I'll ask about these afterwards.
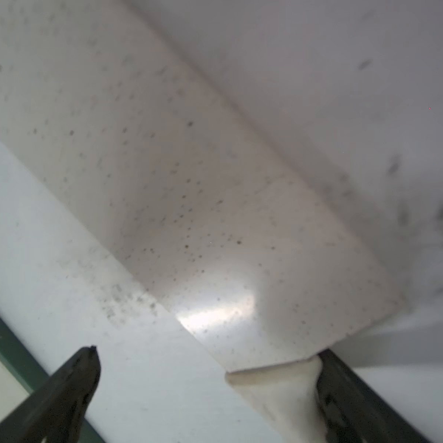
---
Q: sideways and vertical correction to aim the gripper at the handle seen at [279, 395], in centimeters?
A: Approximately 2.8 cm to the right and 0.1 cm down.
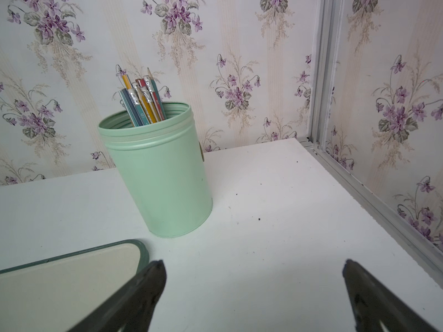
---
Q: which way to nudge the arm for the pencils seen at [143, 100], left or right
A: Left, no doubt.
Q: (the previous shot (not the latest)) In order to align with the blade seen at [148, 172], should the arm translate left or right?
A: Left, judging by the image.
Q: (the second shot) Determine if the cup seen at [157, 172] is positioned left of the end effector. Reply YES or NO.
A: YES
